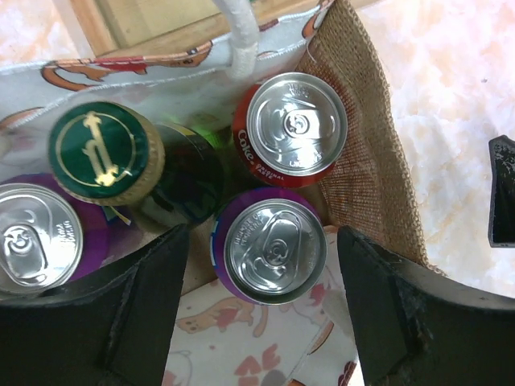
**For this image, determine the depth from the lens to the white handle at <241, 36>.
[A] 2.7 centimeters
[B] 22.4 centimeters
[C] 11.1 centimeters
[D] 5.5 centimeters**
[C]

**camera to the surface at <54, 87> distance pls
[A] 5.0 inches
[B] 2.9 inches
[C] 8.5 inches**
[A]

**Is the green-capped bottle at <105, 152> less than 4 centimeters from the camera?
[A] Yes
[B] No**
[B]

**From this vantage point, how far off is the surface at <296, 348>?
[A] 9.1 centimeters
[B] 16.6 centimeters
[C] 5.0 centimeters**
[B]

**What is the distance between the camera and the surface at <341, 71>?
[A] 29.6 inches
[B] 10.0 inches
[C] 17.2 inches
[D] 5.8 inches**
[D]

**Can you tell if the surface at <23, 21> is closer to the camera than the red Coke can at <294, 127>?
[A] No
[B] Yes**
[A]

